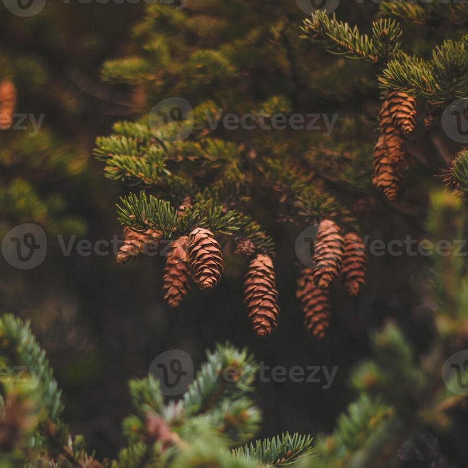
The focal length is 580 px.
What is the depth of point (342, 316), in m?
0.461
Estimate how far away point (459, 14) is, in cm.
34.9
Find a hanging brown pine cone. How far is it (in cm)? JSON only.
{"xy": [261, 295], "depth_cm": 31.1}
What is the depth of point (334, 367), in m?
0.441
